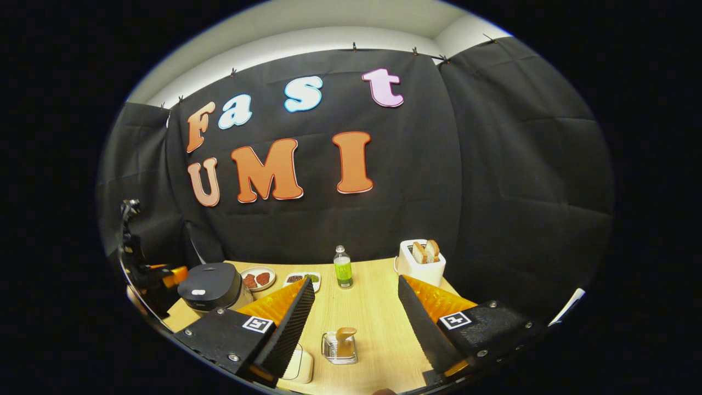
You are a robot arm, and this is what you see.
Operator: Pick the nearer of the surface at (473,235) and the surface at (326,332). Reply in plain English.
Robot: The surface at (326,332), it seems.
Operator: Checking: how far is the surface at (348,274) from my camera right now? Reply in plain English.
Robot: Close to 579 millimetres.
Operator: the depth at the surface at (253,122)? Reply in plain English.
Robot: About 670 millimetres from the camera.
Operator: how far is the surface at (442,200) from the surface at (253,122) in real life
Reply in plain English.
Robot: Around 1049 millimetres, point to point.
